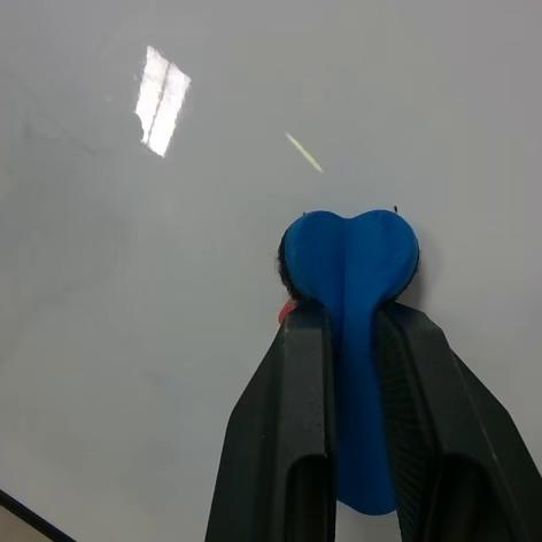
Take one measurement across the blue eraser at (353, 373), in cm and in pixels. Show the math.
True size ≈ 6.4 cm
Edges: (349, 218), (358, 508)
Size in pixels = √((358 - 349)² + (508 - 218)²) = 290 px
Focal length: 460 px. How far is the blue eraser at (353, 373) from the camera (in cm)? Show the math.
Depth = focal length × true size / size in pixels = 460 × 6.4 / 290 = 10.2 cm
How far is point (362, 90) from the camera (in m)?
0.111
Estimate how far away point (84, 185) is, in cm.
12.5
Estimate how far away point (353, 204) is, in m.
0.116
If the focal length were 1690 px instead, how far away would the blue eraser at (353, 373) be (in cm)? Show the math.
Depth = focal length × true size / size in pixels = 1690 × 6.4 / 290 = 37.3 cm
